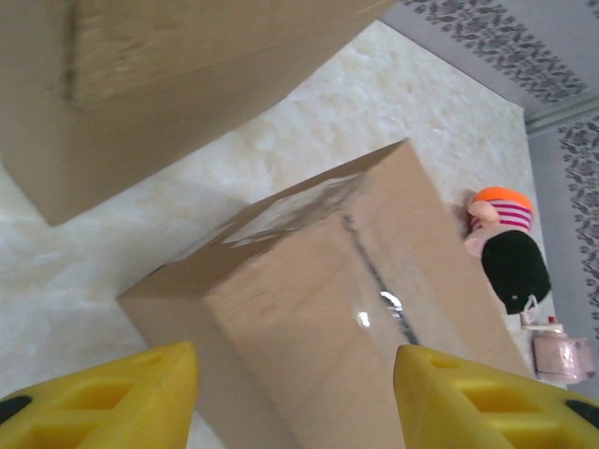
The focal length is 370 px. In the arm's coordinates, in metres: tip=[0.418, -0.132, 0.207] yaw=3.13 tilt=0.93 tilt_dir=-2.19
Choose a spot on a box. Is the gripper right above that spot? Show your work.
Box: at (285, 317)
Going straight down, the gripper lands at: (235, 354)
Offset right in the image: about 0.018 m
Offset up in the image: about 0.012 m
Image right, in the arm's axes = (cos(yaw), sin(yaw)) = (cos(3.13), sin(3.13)) = (-1.000, 0.012)
Image up, in the arm's axes = (-sin(yaw), cos(yaw)) = (-0.012, -1.000)
Move = offset right * image right + offset up * image up = 0.018 * (-1.000, 0.012) + 0.012 * (-0.012, -1.000) = (-0.018, -0.012) m
Goal = tip + move = (0.418, -0.132) + (-0.018, -0.012) = (0.400, -0.144) m
Length of the move = sqrt((-0.018)^2 + (-0.012)^2) = 0.022 m
Lined up (within 0.02 m)? 0.022 >= 0.02, so no
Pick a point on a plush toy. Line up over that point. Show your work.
Plush toy: at (500, 238)
Going straight down, the gripper lands at: (235, 354)
Offset right in the image: about 0.400 m
Offset up in the image: about 0.114 m
Image right, in the arm's axes = (cos(yaw), sin(yaw)) = (cos(3.13), sin(3.13)) = (-1.000, 0.012)
Image up, in the arm's axes = (-sin(yaw), cos(yaw)) = (-0.012, -1.000)
Move = offset right * image right + offset up * image up = 0.400 * (-1.000, 0.012) + 0.114 * (-0.012, -1.000) = (-0.401, -0.109) m
Goal = tip + move = (0.418, -0.132) + (-0.401, -0.109) = (0.017, -0.241) m
Length of the move = sqrt((-0.401)^2 + (-0.109)^2) = 0.416 m
Already lined up (within 0.02 m)? 0.416 >= 0.02, so no
